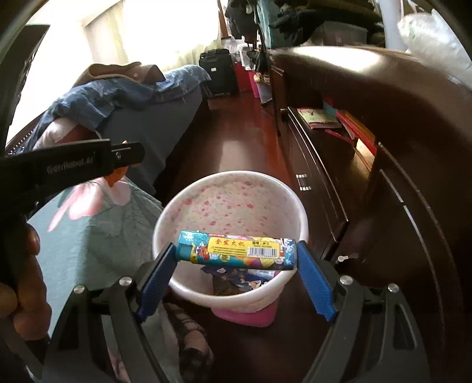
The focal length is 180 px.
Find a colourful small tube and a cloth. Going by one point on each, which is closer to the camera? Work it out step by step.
Colourful small tube: pixel (241, 252), depth ≈ 10.8 cm
Cloth: pixel (96, 109), depth ≈ 39.0 cm
Compare the depths: 10.8 < 39.0
Closer: colourful small tube
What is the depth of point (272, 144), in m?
1.195
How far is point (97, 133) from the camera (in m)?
0.441
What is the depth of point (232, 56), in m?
2.038
